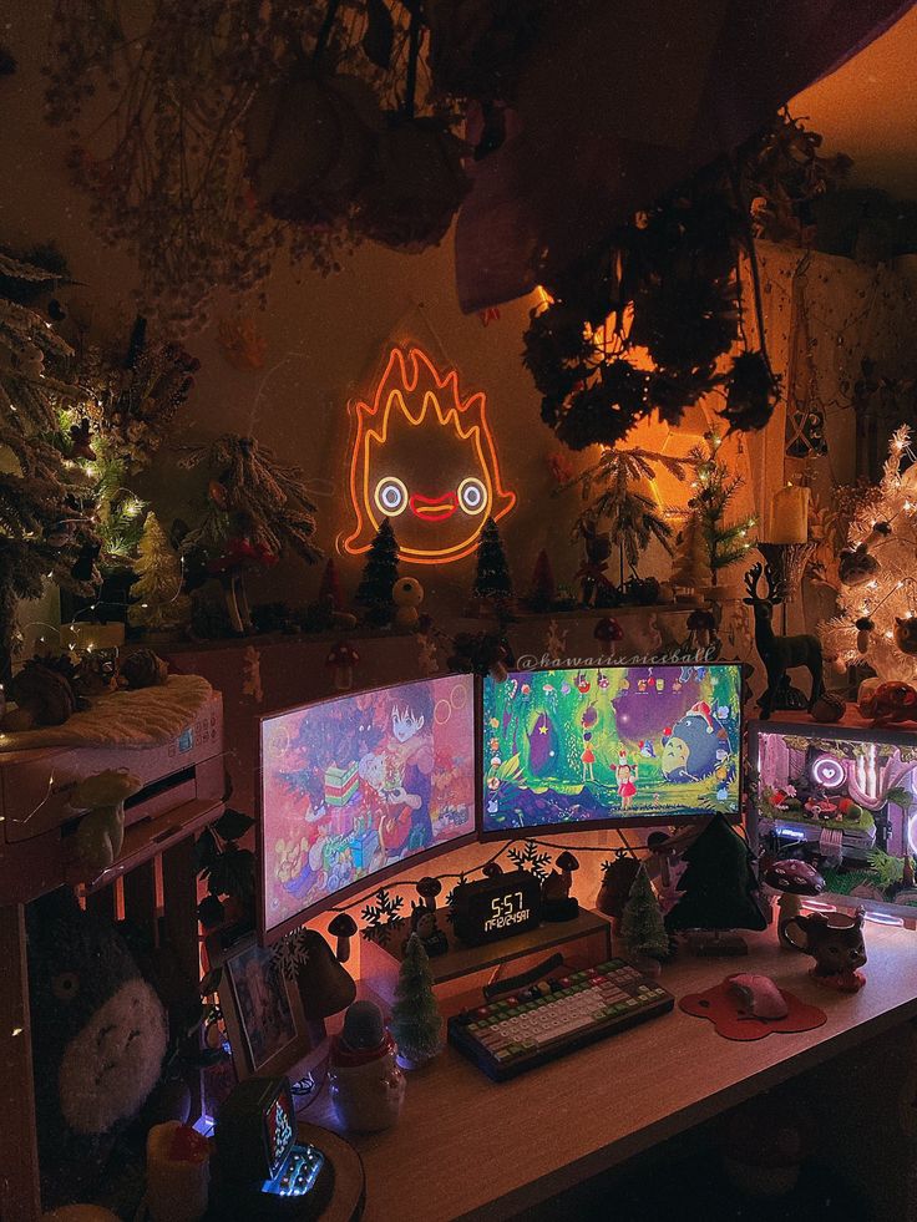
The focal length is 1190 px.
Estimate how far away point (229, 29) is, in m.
0.916
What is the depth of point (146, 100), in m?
0.985
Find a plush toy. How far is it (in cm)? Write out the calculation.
Location: (86, 1042)
Edge pixels: (69, 890), (86, 1196)
Apparent span = sqrt((86 - 69)^2 + (1196 - 890)^2) = 306 px
Actual span: about 34.5 cm
Depth = focal length * actual span / apparent span = 1190 * 34.5 / 306 = 134.2 cm
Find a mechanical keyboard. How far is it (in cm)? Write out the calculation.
Location: (556, 1017)
Edge pixels: (456, 1046), (663, 989)
Apparent span = sqrt((663 - 456)^2 + (1046 - 989)^2) = 215 px
Actual span: about 31.5 cm
Depth = focal length * actual span / apparent span = 1190 * 31.5 / 215 = 174.3 cm
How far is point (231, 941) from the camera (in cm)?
164.0
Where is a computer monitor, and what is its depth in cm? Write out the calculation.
Location: (360, 792)
Edge pixels: (261, 922), (472, 678)
Apparent span = sqrt((472 - 261)^2 + (922 - 678)^2) = 323 px
Actual span: about 49.2 cm
Depth = focal length * actual span / apparent span = 1190 * 49.2 / 323 = 181.3 cm
